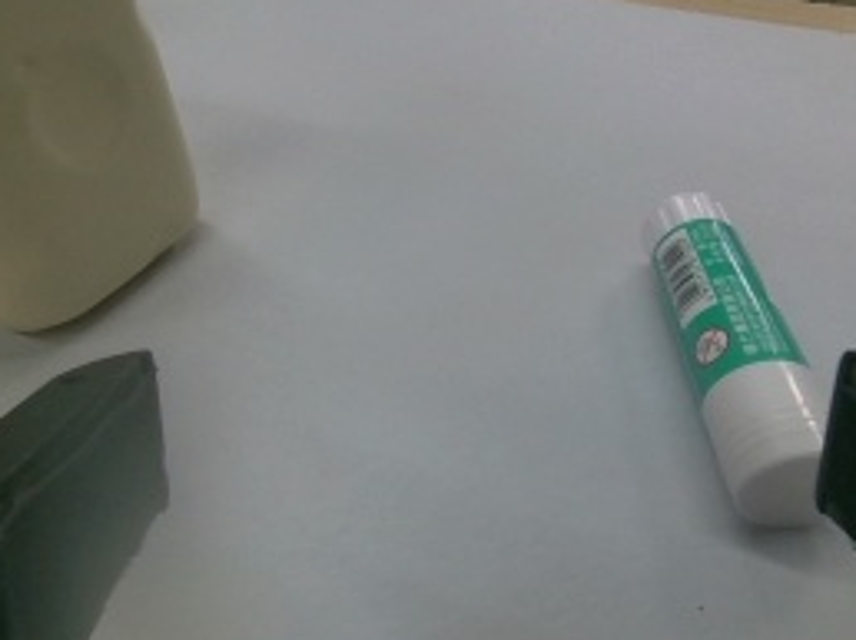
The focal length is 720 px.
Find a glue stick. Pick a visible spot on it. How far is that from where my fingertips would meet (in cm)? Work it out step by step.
Where the fingertips would meet: pixel (480, 373), depth ≈ 11.2 cm
Glue stick: pixel (744, 359), depth ≈ 15.8 cm
Ahead = object depth - fingertip depth = 15.8 - 11.2 = 4.6 cm
Right of the fingertips ≈ 6.2 cm
Down from the fingertips ≈ 0.0 cm
Distance = √(ahead² + right² + down²) = √(4.6² + 6.2² + 0.0²) = 7.7 cm
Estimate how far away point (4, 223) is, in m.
0.185
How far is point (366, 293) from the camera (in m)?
0.222
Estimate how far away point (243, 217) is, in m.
0.258
